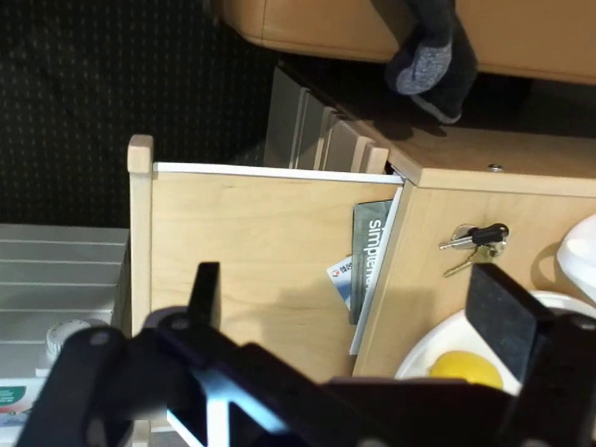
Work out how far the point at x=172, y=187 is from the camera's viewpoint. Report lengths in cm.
Around 41.4 cm
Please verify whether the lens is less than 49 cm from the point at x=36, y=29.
No
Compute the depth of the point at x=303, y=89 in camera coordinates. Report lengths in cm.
Around 76.1 cm
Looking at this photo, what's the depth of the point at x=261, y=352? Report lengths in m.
Around 0.096 m
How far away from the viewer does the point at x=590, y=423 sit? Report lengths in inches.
Around 3.1 in
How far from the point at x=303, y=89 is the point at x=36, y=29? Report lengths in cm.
Around 60.5 cm
